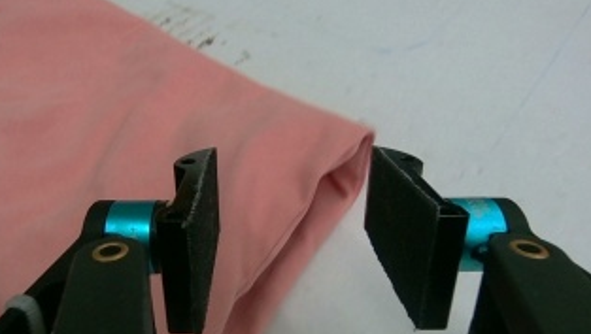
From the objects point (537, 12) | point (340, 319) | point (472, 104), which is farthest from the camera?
point (537, 12)

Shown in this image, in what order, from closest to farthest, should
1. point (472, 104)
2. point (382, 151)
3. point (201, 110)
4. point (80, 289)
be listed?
point (80, 289)
point (382, 151)
point (201, 110)
point (472, 104)

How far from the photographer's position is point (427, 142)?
0.23 meters

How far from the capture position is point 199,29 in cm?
29.5

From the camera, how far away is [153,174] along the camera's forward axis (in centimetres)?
19.2

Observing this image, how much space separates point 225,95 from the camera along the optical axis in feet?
0.76

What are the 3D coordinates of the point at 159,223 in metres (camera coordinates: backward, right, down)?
(-0.074, -0.025, 0.010)

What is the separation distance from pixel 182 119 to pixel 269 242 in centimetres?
8.7

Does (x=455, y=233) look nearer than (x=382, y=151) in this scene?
Yes

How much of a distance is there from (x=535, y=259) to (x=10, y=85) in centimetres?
27.5

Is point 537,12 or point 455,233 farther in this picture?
point 537,12

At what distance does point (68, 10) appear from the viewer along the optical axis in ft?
0.95

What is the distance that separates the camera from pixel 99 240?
0.07 metres

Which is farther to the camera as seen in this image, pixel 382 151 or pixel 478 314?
pixel 382 151

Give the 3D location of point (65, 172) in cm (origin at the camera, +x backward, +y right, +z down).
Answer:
(-19.1, -11.3, 0.3)

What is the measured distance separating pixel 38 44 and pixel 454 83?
271 mm

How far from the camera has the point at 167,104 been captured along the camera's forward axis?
22.2 cm

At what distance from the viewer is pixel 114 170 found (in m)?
0.19

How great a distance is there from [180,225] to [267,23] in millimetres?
255

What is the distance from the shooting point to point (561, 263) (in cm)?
7.1

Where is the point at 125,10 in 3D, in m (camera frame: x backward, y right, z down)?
(-0.297, -0.126, -0.116)

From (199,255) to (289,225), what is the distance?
9.5 cm
